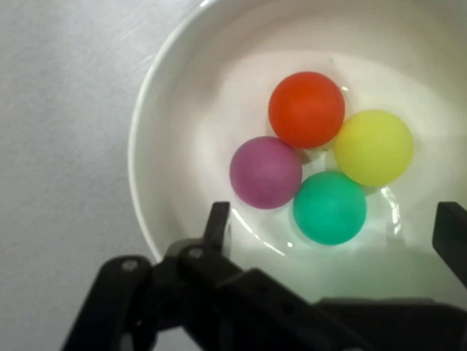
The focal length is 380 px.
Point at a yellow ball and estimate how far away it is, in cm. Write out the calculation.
Location: (374, 148)
Endpoints: (354, 180), (394, 114)
Size in the image = sqrt((394 - 354)^2 + (180 - 114)^2) = 77 px
True size: about 3.8 cm
Distance from the camera = focal length * true size / size in the image = 380 * 3.8 / 77 = 18.8 cm
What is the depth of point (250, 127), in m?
0.22
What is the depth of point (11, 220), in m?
0.27
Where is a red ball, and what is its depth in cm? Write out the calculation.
Location: (307, 109)
Endpoints: (307, 71), (307, 149)
Size in the image = 149 - 71 = 78 px
True size: about 3.9 cm
Distance from the camera = focal length * true size / size in the image = 380 * 3.9 / 78 = 19.0 cm
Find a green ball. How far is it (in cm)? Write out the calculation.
Location: (329, 207)
Endpoints: (297, 192), (363, 225)
Size in the image = sqrt((363 - 297)^2 + (225 - 192)^2) = 74 px
True size: about 3.7 cm
Distance from the camera = focal length * true size / size in the image = 380 * 3.7 / 74 = 19.0 cm
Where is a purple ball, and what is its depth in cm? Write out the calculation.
Location: (266, 172)
Endpoints: (232, 156), (297, 188)
Size in the image = sqrt((297 - 232)^2 + (188 - 156)^2) = 72 px
True size: about 3.8 cm
Distance from the camera = focal length * true size / size in the image = 380 * 3.8 / 72 = 20.1 cm
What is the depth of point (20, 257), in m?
0.27
